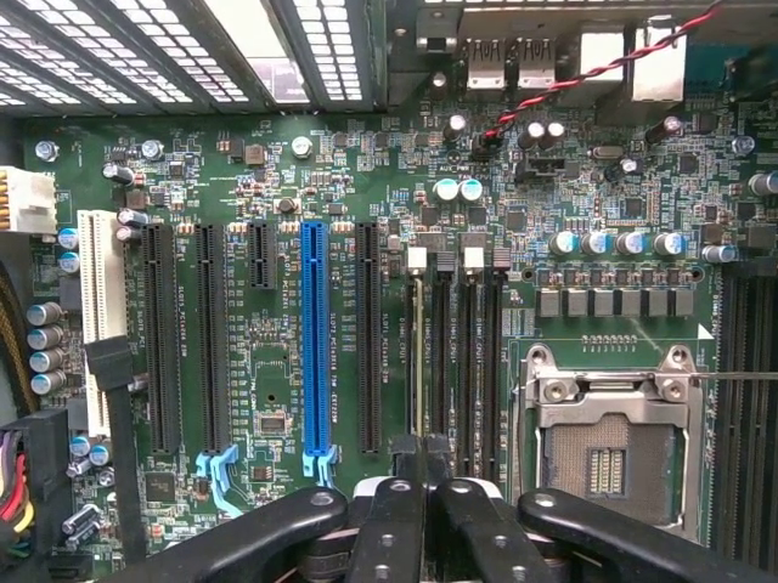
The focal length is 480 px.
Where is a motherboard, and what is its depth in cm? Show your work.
Location: (328, 286)
Endpoints: (41, 346), (719, 310)
Size in pixels = √((719 - 41)² + (346 - 310)²) = 679 px
Real size ≈ 26.9 cm
Distance from the camera = focal length · real size / size in pixels = 480 · 26.9 / 679 = 19.0 cm
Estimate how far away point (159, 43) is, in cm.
12.7
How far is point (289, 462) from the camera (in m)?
0.20
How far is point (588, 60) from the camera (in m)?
0.16
